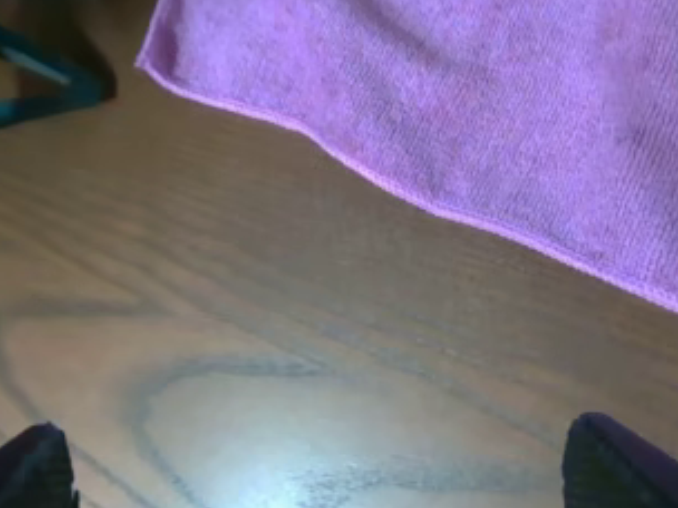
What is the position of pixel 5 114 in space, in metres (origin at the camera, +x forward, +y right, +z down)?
(0.319, -0.152, -0.064)

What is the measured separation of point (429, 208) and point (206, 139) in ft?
0.36

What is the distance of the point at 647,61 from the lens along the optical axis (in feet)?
0.85

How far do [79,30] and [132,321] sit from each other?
0.508ft

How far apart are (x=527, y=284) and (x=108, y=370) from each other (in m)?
0.18

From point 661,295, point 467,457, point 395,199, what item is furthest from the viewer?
point 395,199

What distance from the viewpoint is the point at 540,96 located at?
27.1cm

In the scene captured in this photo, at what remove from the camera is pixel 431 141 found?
0.920ft

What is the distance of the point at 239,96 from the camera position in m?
0.32

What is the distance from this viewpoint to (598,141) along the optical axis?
0.26 meters

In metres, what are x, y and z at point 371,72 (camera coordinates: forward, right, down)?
(0.289, 0.013, -0.073)

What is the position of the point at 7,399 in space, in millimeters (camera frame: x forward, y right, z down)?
(338, -157, 69)

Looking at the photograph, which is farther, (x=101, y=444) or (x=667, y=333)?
(x=101, y=444)

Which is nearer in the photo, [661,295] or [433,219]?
[661,295]

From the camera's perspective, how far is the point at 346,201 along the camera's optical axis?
294 millimetres

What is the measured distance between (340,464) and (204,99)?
166 millimetres

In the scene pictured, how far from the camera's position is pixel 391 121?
285 millimetres

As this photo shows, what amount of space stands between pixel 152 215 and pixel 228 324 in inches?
2.52

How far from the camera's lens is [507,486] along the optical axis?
25.7 cm

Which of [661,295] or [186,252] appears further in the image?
[186,252]

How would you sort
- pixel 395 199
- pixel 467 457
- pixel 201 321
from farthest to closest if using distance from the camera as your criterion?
pixel 201 321 > pixel 395 199 > pixel 467 457

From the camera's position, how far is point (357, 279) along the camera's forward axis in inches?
11.28
